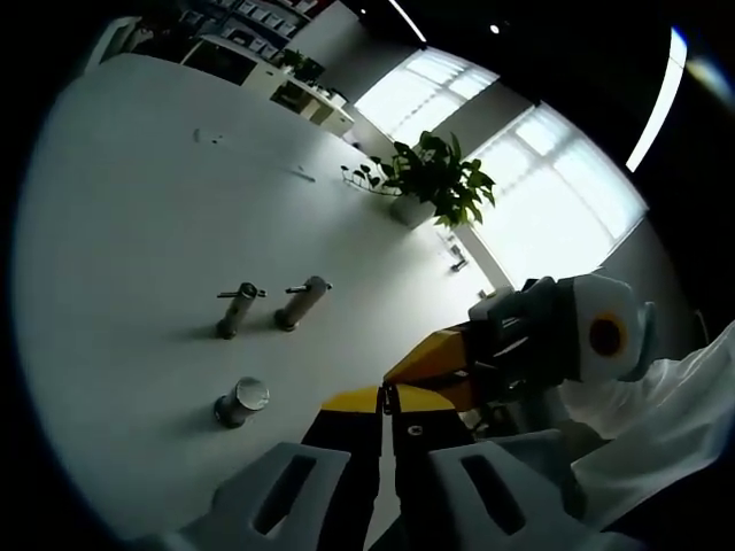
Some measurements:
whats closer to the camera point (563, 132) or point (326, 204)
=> point (326, 204)
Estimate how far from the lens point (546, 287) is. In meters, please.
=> 0.14 meters
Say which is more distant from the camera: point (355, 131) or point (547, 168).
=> point (355, 131)
